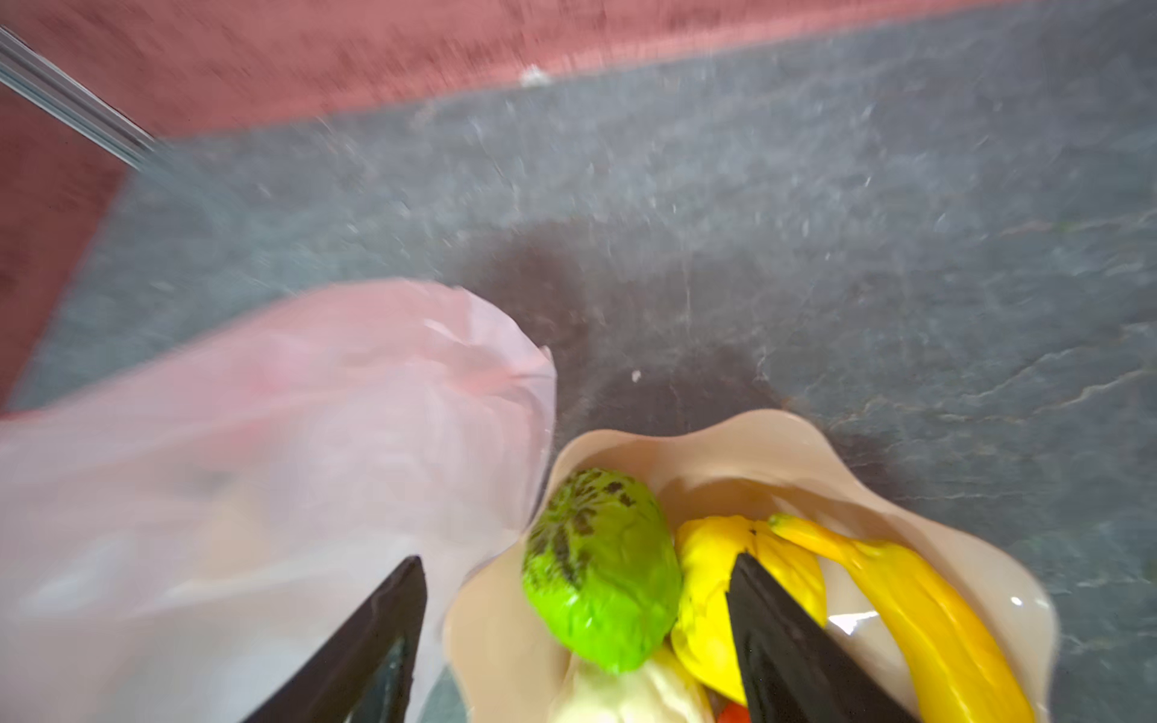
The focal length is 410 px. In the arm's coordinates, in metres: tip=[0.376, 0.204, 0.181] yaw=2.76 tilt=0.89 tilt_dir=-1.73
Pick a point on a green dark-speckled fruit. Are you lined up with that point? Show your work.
Green dark-speckled fruit: at (600, 566)
Going straight down, the gripper lands at: (610, 565)
Offset right in the picture ≈ -0.004 m
Offset up in the picture ≈ -0.001 m
Picture right, in the arm's axes = (cos(yaw), sin(yaw)) = (cos(2.76), sin(2.76)) = (-0.928, 0.372)
Picture up, in the arm's axes = (-sin(yaw), cos(yaw)) = (-0.372, -0.928)
Move = offset right · picture right + offset up · picture up = -0.004 · (-0.928, 0.372) + (-0.001) · (-0.372, -0.928) = (0.004, -0.001) m
Goal = tip + move = (0.376, 0.204) + (0.004, -0.001) = (0.380, 0.203) m
Distance to move = √(0.004² + (-0.001)²) = 0.004 m
Lined up (within 0.02 m)? 0.004 < 0.02, so yes
